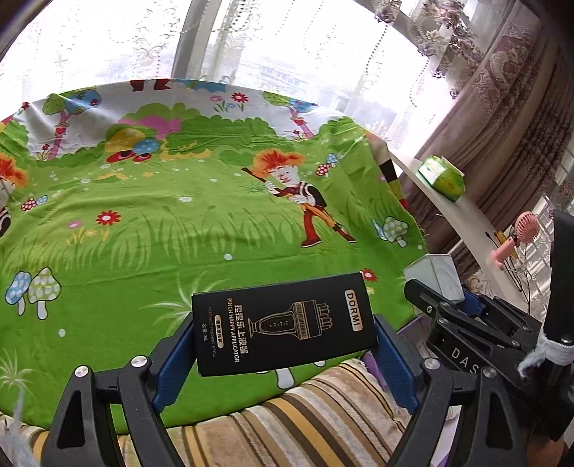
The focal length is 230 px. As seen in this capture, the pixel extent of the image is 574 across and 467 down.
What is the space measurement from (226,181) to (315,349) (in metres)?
0.364

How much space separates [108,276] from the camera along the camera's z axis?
0.203m

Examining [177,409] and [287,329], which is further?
[177,409]

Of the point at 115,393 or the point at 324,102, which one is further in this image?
the point at 324,102

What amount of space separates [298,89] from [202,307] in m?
0.671

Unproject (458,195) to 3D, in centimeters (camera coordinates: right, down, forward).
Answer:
(53.0, -12.8, 55.8)

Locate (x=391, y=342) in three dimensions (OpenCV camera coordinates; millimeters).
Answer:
(43, 44, 79)

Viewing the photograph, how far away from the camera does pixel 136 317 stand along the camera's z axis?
188mm

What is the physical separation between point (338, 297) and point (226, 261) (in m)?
0.206

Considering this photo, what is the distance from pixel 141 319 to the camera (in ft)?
0.621

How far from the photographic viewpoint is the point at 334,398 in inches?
6.32

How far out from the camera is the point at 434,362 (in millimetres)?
62

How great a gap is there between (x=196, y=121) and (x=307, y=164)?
271mm

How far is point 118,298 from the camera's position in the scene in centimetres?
19.2

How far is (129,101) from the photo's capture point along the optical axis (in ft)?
1.196

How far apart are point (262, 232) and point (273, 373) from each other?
0.649 feet

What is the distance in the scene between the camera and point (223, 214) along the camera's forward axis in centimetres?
33.5

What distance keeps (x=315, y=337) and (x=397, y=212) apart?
0.404 m

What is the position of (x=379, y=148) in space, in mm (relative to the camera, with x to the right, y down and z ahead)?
(201, -190, 452)

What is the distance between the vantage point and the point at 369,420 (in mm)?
137

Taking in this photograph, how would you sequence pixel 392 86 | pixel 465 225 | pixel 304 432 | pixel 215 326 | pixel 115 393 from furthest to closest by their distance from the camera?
pixel 392 86
pixel 465 225
pixel 304 432
pixel 215 326
pixel 115 393

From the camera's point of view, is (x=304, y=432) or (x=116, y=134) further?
(x=116, y=134)

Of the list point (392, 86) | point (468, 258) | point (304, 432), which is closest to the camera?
point (304, 432)
